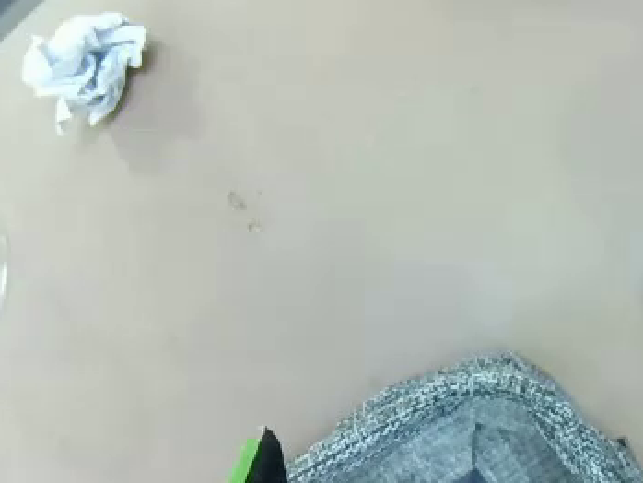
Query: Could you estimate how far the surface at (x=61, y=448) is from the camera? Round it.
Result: Close to 28 cm.
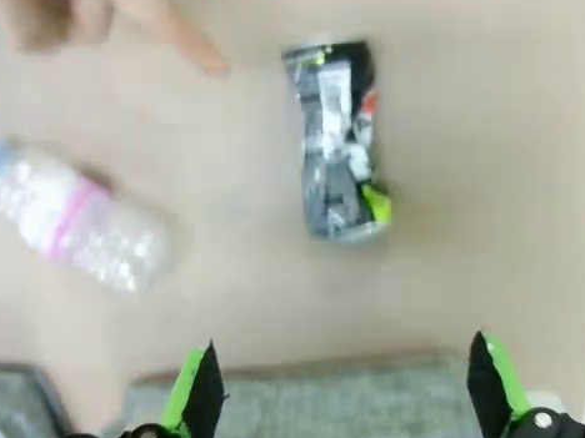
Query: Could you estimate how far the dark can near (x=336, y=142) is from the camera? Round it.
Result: Close to 25 cm.
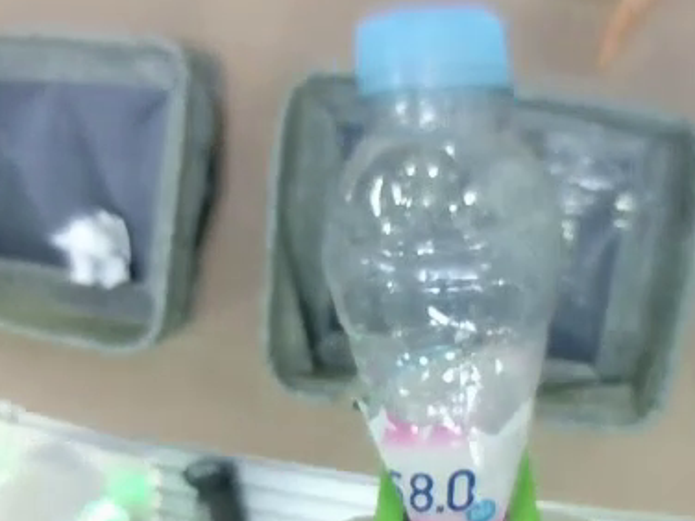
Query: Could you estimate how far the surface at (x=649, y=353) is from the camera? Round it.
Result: Close to 46 cm.
